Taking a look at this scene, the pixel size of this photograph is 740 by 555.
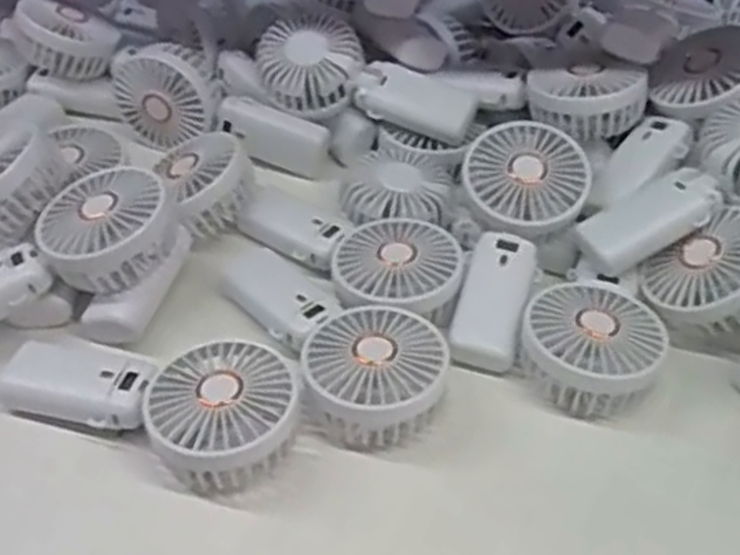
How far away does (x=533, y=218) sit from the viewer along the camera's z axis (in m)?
0.613

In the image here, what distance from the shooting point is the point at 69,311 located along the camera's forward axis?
0.594 metres

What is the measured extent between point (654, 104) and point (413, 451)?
0.335 metres

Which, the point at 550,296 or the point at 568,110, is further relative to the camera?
the point at 568,110

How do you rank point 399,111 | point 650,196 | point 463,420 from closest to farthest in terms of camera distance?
point 463,420 < point 650,196 < point 399,111

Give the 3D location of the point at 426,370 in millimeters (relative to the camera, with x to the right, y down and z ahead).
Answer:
(33, 55, 523)

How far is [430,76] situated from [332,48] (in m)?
0.084

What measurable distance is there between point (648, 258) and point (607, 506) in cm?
18.7

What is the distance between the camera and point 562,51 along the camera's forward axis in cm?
75.2

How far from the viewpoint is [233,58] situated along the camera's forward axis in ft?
2.659

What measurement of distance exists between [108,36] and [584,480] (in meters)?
0.567

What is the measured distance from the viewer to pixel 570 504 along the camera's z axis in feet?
1.662

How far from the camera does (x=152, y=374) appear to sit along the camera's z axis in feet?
1.725

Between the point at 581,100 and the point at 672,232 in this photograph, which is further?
the point at 581,100

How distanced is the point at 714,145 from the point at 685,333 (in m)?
0.129

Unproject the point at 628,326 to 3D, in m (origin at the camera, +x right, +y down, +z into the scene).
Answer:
(0.161, 0.030, 0.555)

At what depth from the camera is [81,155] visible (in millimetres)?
676

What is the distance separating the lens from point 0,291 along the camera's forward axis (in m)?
0.557

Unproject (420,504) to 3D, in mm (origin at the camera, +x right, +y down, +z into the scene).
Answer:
(28, 128, 506)

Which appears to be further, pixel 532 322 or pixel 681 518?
pixel 532 322

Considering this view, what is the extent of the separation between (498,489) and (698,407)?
14.4cm

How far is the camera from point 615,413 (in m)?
0.545

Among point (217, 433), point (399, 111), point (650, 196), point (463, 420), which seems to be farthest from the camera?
point (399, 111)
